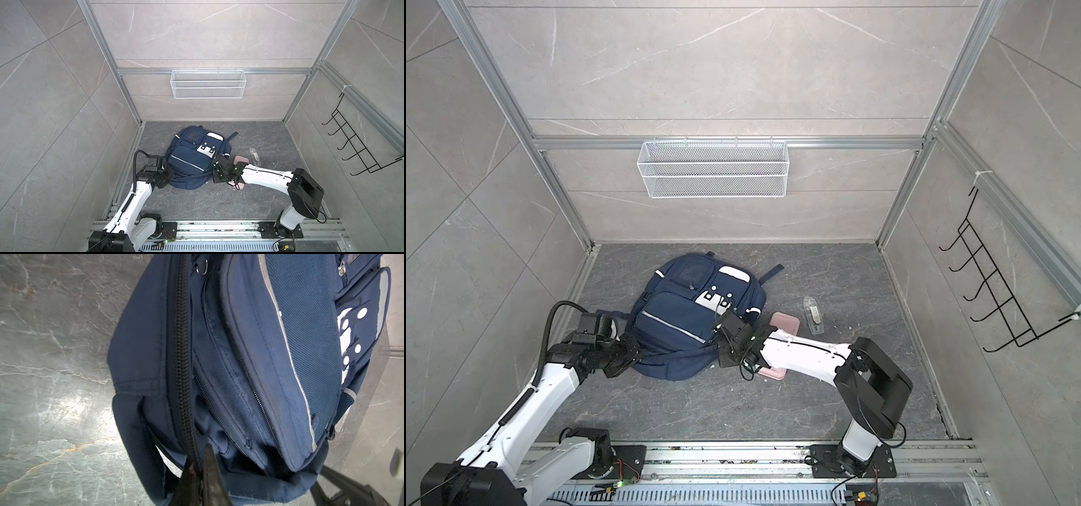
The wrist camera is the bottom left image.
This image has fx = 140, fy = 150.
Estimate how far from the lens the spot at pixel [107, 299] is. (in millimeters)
around 127 millimeters

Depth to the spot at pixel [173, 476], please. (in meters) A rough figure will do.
around 0.10 meters

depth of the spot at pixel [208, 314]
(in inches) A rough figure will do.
around 4 inches

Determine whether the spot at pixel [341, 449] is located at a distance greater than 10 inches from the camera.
yes

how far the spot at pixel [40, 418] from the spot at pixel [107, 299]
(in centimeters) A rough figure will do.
around 11 centimeters

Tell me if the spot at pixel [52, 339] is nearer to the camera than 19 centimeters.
yes

